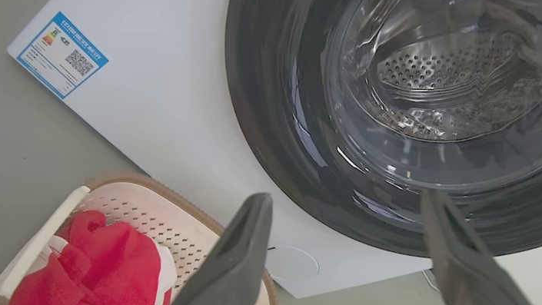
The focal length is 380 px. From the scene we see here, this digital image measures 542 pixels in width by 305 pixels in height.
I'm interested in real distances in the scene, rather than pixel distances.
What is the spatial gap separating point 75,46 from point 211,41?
6.51 inches

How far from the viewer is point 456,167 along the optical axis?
43.8cm

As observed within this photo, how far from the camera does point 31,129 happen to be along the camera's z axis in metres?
0.511

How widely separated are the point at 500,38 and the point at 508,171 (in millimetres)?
165

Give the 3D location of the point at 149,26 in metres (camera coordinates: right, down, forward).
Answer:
(-0.123, -0.131, 0.416)

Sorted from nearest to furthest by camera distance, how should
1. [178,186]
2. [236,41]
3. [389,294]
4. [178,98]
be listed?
[236,41] → [178,98] → [178,186] → [389,294]

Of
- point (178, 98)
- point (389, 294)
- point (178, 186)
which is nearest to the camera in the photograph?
point (178, 98)

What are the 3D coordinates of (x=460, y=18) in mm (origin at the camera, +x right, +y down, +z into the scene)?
(188, -137, 343)

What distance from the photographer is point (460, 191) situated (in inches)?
16.88

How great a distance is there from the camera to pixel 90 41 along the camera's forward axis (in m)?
0.452

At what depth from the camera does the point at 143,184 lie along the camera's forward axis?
43.7 cm

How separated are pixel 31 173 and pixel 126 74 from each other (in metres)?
0.162

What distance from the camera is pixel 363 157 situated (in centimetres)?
44.3

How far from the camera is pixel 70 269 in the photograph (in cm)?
37.1

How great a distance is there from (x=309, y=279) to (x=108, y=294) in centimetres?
34.9

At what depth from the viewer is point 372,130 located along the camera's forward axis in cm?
43.7

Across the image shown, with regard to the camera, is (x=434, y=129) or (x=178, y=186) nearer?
(x=434, y=129)

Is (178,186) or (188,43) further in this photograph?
(178,186)

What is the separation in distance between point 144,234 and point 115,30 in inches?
9.06

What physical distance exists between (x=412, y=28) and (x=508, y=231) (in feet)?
0.900

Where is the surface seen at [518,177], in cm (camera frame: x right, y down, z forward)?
(29.5, 3.1, 40.0)

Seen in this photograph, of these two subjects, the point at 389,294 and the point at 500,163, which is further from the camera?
the point at 389,294

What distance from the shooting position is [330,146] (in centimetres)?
43.3
